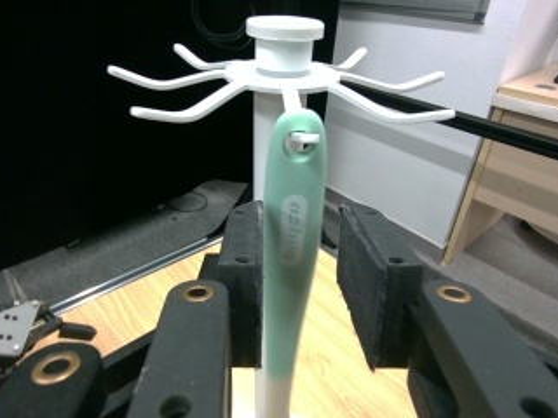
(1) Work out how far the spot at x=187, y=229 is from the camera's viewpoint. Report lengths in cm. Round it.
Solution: 178
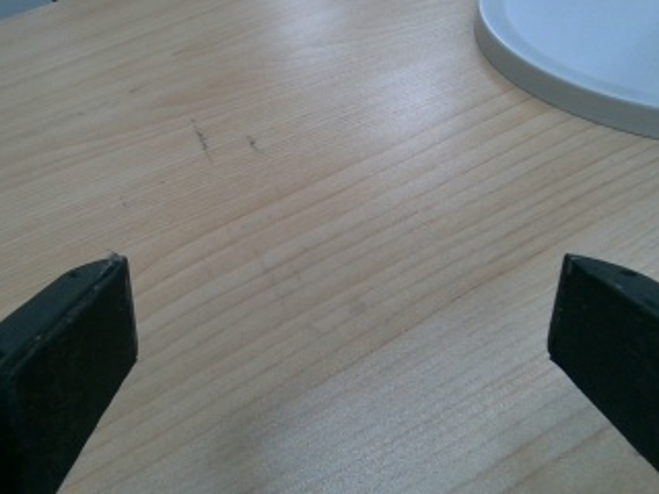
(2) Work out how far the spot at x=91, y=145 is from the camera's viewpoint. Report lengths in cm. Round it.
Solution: 22
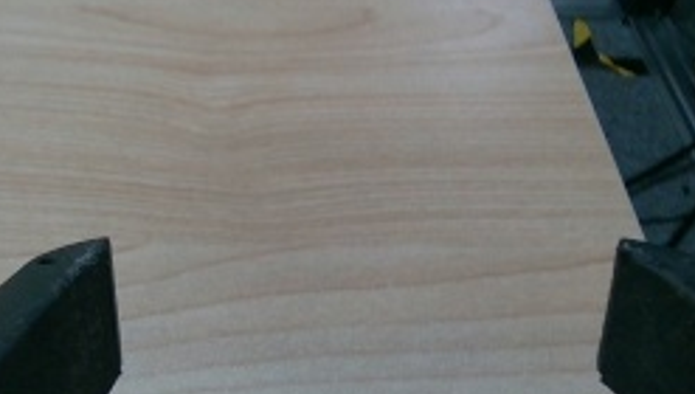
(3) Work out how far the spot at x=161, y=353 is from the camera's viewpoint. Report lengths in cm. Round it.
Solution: 13
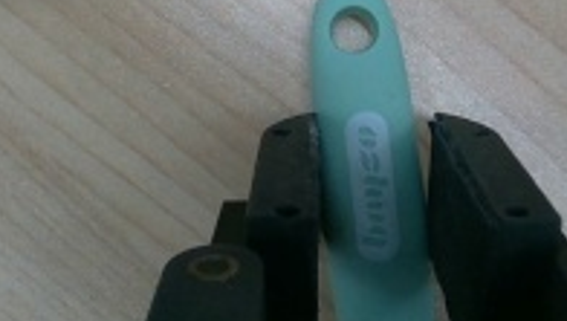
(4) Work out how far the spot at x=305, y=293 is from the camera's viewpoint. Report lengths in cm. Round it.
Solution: 7
